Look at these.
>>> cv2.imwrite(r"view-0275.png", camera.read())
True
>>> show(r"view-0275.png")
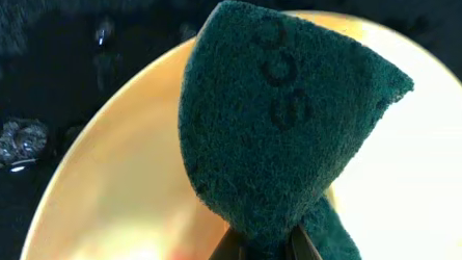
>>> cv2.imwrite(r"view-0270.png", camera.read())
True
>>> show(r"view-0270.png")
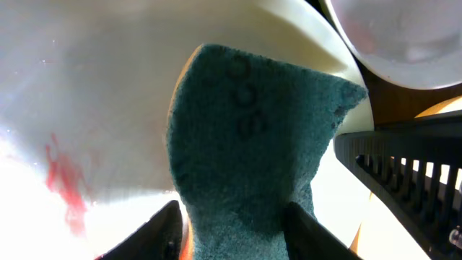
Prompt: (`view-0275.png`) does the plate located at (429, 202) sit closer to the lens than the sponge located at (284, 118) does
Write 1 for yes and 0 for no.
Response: 0

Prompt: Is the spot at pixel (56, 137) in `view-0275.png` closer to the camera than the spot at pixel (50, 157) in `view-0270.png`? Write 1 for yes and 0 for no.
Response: 0

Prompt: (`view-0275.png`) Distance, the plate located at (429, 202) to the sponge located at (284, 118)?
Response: Approx. 108 millimeters

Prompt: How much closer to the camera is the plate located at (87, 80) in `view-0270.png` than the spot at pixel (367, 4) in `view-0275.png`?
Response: 56 millimeters

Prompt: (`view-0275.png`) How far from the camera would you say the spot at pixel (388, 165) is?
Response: Approx. 143 millimeters

